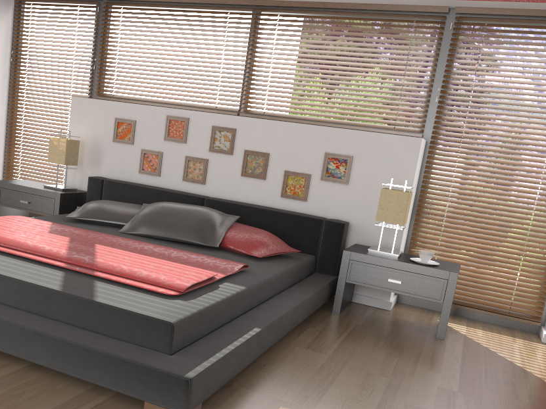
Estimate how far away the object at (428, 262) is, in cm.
368.8
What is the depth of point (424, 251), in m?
3.658
